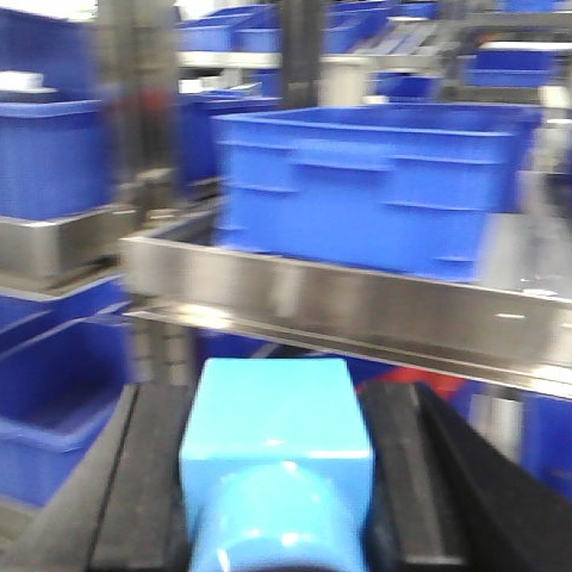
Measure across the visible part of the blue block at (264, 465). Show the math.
Real size ≈ 2.9 cm
Opposite edges: (180, 465), (372, 465)
Apparent size = 372 - 180 = 192 px
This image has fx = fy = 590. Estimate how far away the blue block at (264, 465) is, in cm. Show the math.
Distance from the camera = focal length · real size / apparent size = 590 · 2.9 / 192 = 8.9 cm
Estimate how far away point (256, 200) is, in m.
0.696
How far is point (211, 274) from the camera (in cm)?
71.1
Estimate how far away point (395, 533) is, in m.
0.083
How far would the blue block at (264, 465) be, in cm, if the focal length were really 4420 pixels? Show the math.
Distance from the camera = focal length · real size / apparent size = 4420 · 2.9 / 192 = 66.8 cm
